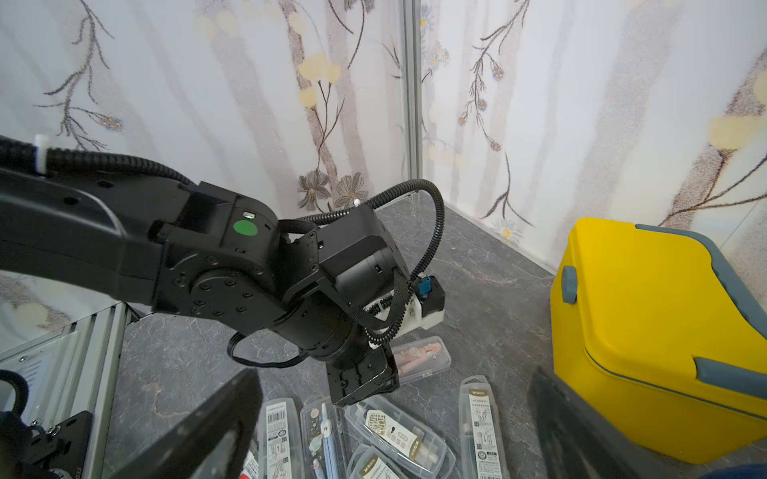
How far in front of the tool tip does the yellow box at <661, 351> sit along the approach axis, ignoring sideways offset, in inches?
The forward distance from the fingertips along the tool axis to the yellow box at <661, 351> is 4.6 in.
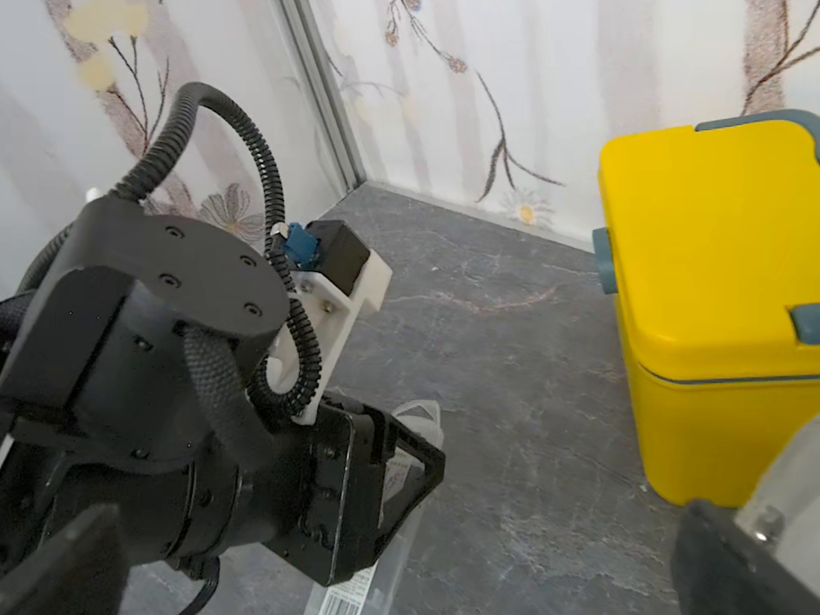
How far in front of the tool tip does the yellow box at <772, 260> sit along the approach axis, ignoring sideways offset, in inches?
The forward distance from the fingertips along the tool axis to the yellow box at <772, 260> is 8.4 in.
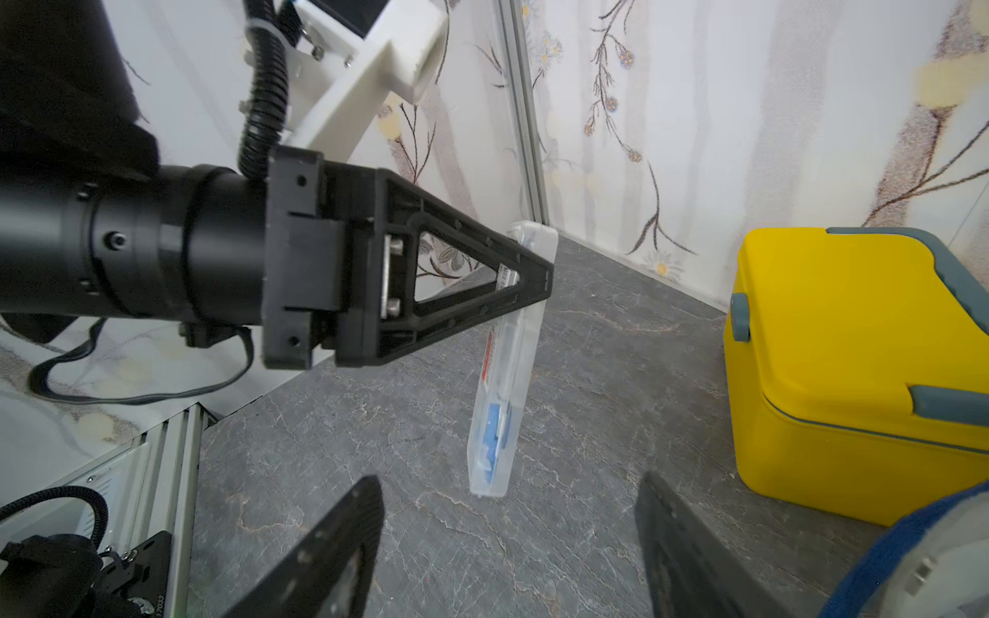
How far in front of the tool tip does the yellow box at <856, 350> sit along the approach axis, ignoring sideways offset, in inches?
The forward distance from the fingertips along the tool axis to the yellow box at <856, 350> is 6.1 in.
